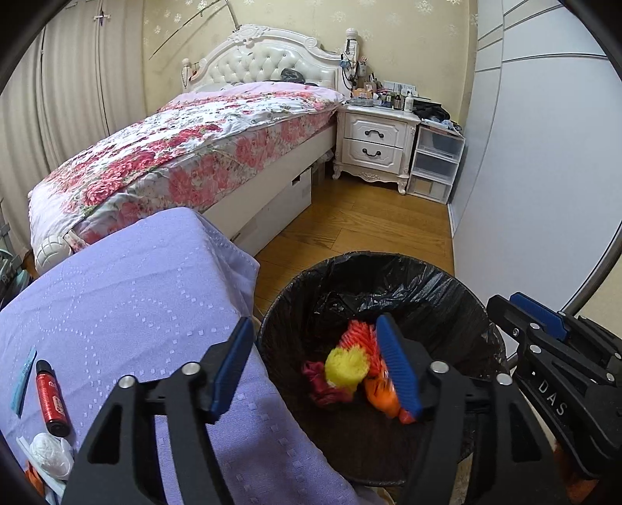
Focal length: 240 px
Q: Please report the distance between the lens and the surface at (407, 452).
a. 11.9 centimeters
b. 17.9 centimeters
A: b
Q: What's the length of the vector from the surface at (323, 273) to the surface at (430, 131)?
a. 145.2 centimeters
b. 272.4 centimeters
c. 77.4 centimeters
A: a
Q: I'm wondering how far the surface at (407, 452) is from the surface at (187, 130).
a. 88.0 centimeters
b. 61.6 centimeters
A: a
Q: Need the farther of the surface at (430, 131) and the surface at (224, 162) from the camera.
a. the surface at (430, 131)
b. the surface at (224, 162)
A: a
Q: Which is nearest the camera out of the surface at (323, 273) and the surface at (187, 130)?
a. the surface at (187, 130)
b. the surface at (323, 273)
A: b
Q: Estimate the distance that separates the surface at (218, 251) and the surface at (155, 126).
a. 174.0 centimeters
b. 112.2 centimeters
A: b
